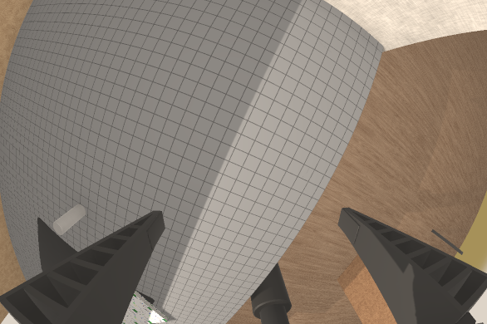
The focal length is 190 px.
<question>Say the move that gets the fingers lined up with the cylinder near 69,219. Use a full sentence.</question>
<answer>The in-plane displacement between the gripper axis and the cylinder near 69,219 amounts to 11.6 inches to the left and 3.7 inches down.</answer>
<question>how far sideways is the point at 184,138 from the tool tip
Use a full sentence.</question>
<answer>The left/right gap between the gripper fingers and the point at 184,138 measures 3.3 inches to the left.</answer>
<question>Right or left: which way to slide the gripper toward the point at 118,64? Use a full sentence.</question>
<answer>To center on the point at 118,64, the arm must translate left.</answer>
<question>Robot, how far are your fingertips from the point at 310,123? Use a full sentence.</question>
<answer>Distance from the claw tips to the point at 310,123 is estimated at 8.4 inches.</answer>
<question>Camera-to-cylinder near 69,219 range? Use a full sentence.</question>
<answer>In camera coordinates, the cylinder near 69,219 has a depth of 9.3 inches.</answer>
